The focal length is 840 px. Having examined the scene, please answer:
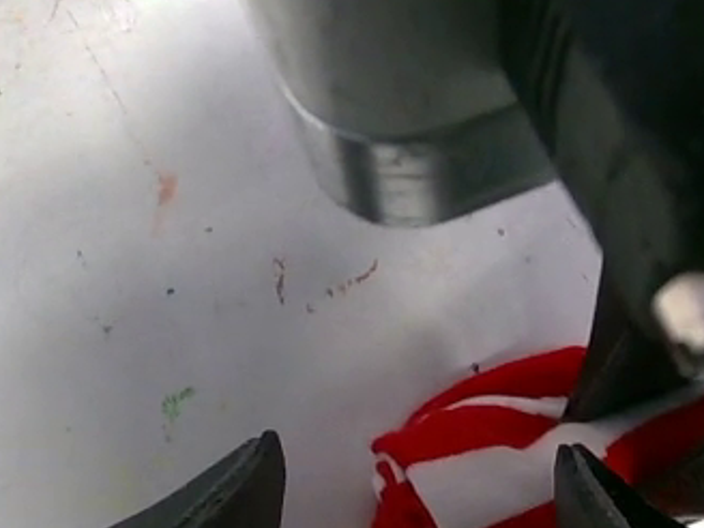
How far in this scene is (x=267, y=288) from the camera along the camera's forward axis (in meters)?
0.168

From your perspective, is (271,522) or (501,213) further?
(501,213)

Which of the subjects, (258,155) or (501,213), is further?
(501,213)

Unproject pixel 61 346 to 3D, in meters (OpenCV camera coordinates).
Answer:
(-0.050, 0.015, 0.151)

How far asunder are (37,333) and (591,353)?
0.329 ft

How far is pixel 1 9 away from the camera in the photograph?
149 mm

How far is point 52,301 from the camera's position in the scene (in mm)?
150

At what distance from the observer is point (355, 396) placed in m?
0.176

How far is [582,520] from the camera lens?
11.2cm

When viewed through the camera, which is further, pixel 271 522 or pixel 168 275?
pixel 168 275

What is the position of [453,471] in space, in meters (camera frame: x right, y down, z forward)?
(0.020, 0.040, 0.159)

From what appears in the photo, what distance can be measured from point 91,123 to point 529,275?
10.0 centimetres

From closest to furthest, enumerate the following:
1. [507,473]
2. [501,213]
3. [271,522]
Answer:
[271,522], [507,473], [501,213]

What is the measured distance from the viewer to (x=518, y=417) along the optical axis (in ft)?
0.562

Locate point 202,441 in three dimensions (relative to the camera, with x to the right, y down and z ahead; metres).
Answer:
(-0.028, 0.034, 0.161)

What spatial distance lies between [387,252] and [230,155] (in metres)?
0.038

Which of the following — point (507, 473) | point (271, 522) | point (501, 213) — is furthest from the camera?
point (501, 213)

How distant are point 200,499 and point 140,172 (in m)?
0.071

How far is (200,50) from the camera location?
16.4 cm

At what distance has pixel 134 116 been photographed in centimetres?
15.8

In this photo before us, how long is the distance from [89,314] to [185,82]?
0.046 metres

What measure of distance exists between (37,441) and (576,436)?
0.330 feet

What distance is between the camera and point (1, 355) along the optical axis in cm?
14.6
